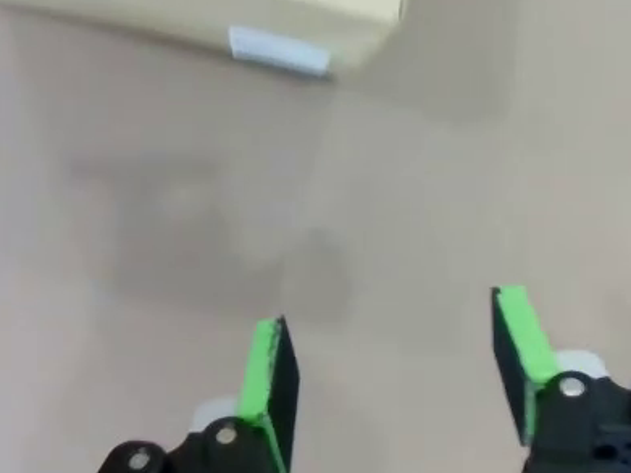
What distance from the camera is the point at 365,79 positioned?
33.8cm

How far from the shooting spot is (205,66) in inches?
12.64

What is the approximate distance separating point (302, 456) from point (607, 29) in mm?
357

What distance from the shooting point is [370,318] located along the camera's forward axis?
35.0cm

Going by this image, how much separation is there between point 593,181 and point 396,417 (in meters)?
0.205

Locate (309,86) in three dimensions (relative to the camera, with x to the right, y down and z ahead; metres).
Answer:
(-0.004, -0.087, 0.332)

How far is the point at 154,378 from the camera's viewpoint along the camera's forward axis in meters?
0.330

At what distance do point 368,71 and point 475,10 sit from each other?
86 millimetres

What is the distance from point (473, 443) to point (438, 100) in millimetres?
226

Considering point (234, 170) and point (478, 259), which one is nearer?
point (234, 170)

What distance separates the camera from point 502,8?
35.1 cm

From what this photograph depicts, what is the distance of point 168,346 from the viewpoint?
13.01 inches

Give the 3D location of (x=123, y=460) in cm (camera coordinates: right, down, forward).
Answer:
(-3.4, 4.1, 9.8)

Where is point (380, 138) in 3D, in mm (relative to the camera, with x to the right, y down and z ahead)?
(38, -58, 342)

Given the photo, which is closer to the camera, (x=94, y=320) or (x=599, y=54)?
(x=94, y=320)

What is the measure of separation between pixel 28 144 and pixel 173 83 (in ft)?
0.304

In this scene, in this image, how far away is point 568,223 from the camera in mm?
370

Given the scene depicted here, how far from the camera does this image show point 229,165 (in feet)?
1.076

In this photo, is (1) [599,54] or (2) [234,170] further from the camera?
(1) [599,54]

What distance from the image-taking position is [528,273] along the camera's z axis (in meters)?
0.367

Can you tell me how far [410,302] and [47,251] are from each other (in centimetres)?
21.8
